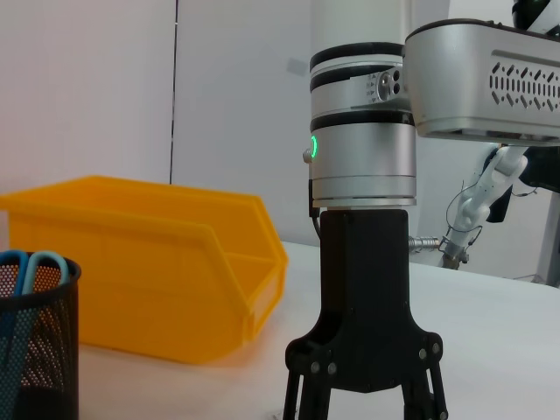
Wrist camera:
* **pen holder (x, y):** (39, 350)
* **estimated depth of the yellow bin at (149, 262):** 41.0 cm
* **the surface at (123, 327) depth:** 43.4 cm
